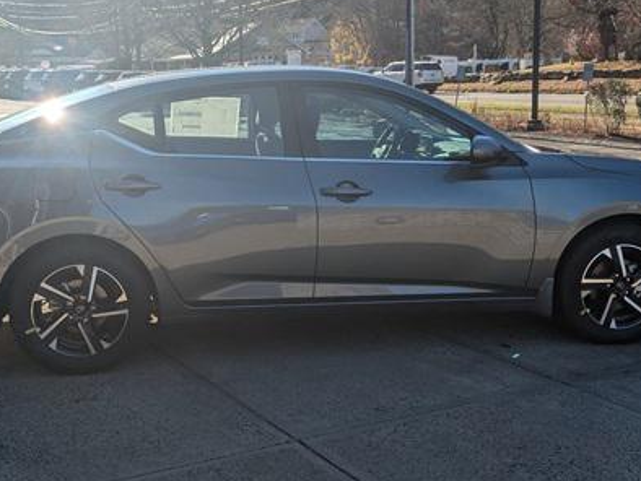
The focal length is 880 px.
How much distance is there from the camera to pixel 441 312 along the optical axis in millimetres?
4879

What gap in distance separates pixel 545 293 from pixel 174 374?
207 cm

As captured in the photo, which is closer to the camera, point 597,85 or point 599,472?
point 599,472

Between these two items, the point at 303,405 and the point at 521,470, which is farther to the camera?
the point at 303,405

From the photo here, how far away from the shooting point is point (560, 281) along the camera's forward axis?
4899 mm

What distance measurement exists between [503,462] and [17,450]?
78.2 inches

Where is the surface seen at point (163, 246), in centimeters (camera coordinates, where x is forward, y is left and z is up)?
(440, 79, -3)

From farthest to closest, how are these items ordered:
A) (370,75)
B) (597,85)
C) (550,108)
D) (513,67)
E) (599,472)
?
(513,67) → (550,108) → (597,85) → (370,75) → (599,472)

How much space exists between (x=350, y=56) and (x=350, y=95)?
68509 millimetres

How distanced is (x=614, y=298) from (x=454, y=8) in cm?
7494

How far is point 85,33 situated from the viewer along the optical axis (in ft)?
250

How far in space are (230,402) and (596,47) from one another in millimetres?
62338

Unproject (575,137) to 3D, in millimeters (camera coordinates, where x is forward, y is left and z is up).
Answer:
(22657, -6533, 2656)

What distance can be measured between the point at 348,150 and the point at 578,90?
42.6m

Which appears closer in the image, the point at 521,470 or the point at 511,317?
the point at 521,470

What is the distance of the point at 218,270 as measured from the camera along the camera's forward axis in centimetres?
448

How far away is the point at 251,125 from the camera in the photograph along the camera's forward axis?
471 centimetres

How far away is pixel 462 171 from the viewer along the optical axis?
4.74 metres

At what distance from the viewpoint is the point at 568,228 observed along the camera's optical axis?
15.8 feet

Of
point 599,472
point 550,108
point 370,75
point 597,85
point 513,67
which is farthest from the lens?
point 513,67

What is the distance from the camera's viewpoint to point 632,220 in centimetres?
496

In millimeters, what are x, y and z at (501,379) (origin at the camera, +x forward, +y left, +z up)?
(4452, -912, -699)

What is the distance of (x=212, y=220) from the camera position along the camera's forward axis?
442 cm
